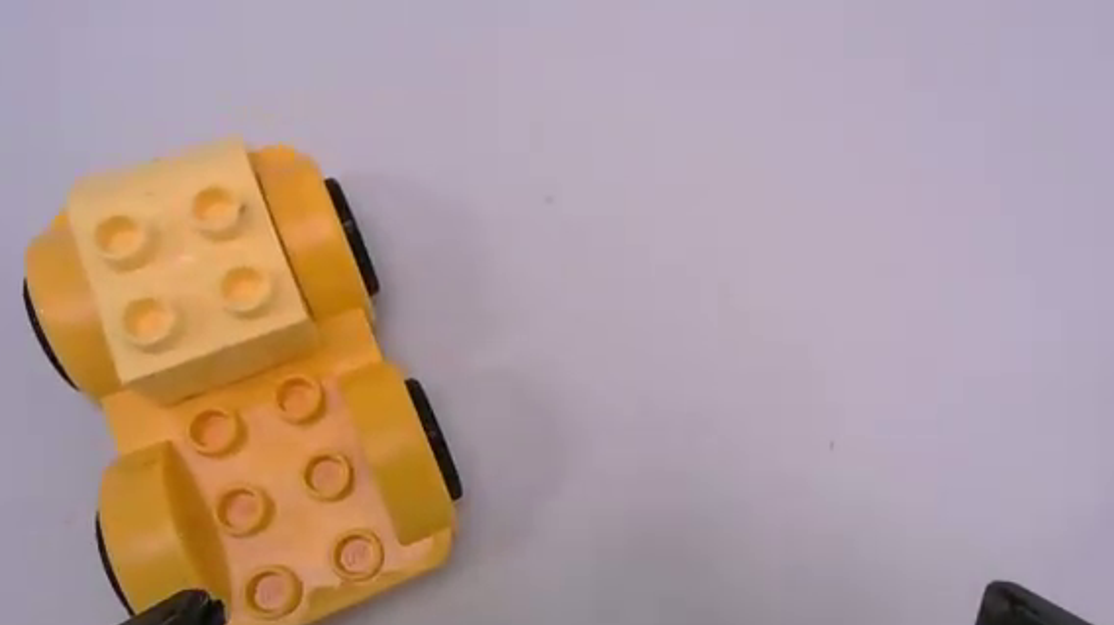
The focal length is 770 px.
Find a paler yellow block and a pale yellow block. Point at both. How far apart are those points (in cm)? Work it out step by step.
Paler yellow block: at (289, 488), depth ≈ 14.2 cm
Pale yellow block: at (189, 273), depth ≈ 13.3 cm
Gap across the image ≈ 4.1 cm
Depth gap = 14.2 − 13.3 = 0.9 cm
Total distance = √(gap across the image² + depth gap²) = √(4.1² + 0.9²) = 4.2 cm
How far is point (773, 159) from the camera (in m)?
0.206
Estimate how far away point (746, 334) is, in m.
0.190
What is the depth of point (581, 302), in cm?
18.5
